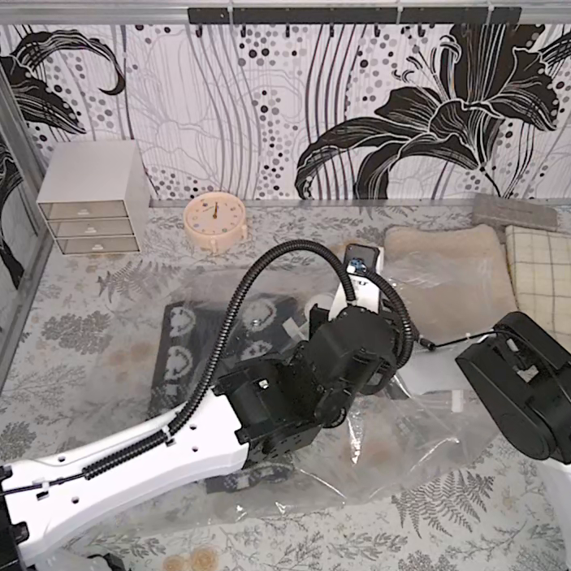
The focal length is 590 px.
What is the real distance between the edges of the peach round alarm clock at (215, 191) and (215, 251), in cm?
13.8
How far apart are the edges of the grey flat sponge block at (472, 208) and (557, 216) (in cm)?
16.9
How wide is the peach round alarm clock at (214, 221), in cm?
12.4
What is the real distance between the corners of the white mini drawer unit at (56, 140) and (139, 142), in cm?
16.3
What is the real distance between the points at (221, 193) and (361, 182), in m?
0.30
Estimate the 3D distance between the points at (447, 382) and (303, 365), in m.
0.23
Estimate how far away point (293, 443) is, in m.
0.52
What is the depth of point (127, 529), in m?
0.83
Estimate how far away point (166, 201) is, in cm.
126.6
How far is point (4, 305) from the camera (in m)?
1.12
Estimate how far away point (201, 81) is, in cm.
105.9
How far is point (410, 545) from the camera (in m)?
0.82
